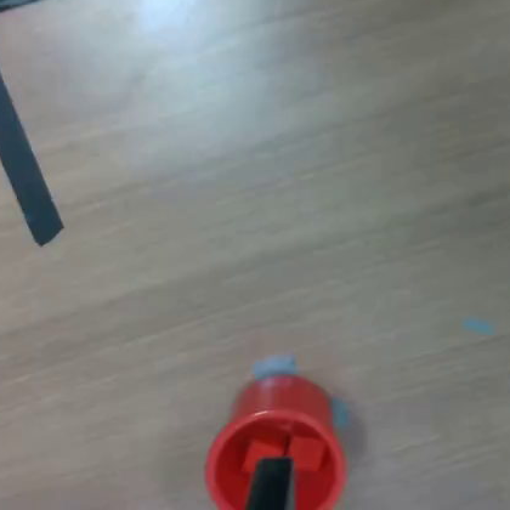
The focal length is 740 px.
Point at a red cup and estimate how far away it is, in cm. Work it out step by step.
Pixel: (283, 413)
Edge pixels: (213, 442), (338, 442)
Apparent size = 338 - 213 = 125 px
Physical size ≈ 8.5 cm
Depth = focal length * physical size / apparent size = 740 * 8.5 / 125 = 50.3 cm
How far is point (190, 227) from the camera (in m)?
0.540
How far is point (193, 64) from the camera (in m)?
0.513
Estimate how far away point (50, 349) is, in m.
0.560
